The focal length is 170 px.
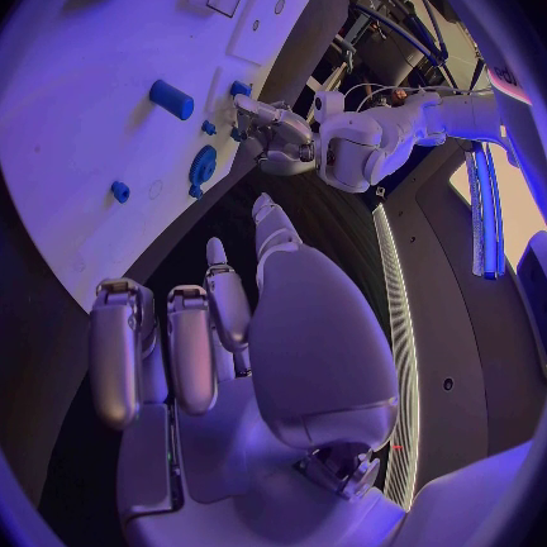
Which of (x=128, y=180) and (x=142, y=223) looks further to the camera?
(x=142, y=223)

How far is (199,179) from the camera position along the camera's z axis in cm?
25.0

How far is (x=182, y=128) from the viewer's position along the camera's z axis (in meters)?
0.156

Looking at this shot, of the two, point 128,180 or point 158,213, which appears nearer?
point 128,180

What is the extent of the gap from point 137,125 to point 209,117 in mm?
129

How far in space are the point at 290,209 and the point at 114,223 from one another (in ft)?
3.388

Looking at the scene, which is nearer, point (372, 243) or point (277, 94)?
point (277, 94)

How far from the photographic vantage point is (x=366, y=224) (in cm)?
224.8

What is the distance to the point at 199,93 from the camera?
0.141 m

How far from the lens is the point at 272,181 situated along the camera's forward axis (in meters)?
1.088

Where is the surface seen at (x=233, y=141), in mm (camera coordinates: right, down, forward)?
(-81, -225, 314)

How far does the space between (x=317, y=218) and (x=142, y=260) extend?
47.81 inches

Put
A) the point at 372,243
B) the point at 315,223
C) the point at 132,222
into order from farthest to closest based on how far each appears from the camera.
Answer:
1. the point at 372,243
2. the point at 315,223
3. the point at 132,222

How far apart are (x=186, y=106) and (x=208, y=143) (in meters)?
0.166

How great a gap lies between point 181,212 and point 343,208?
191.4cm

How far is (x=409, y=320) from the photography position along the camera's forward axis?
135.5cm

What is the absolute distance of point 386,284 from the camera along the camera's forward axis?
5.953ft

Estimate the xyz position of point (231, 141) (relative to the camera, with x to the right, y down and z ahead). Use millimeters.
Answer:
(-84, -218, 304)

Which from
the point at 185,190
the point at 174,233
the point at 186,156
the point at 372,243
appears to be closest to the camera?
the point at 186,156

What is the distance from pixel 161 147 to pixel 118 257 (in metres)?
0.122

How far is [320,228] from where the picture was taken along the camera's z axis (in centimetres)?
124.2

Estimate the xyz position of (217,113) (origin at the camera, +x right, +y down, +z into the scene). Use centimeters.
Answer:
(-7.9, -19.0, 20.1)

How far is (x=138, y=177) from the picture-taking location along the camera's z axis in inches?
5.20
